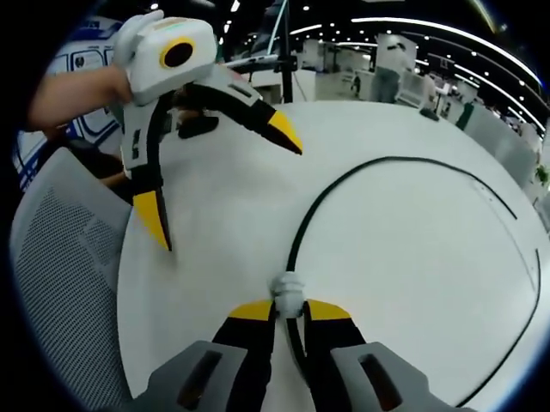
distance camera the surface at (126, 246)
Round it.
16 cm
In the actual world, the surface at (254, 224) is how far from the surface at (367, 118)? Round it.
41 cm
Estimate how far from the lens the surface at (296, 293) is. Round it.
11 cm
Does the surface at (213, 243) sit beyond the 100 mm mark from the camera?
yes
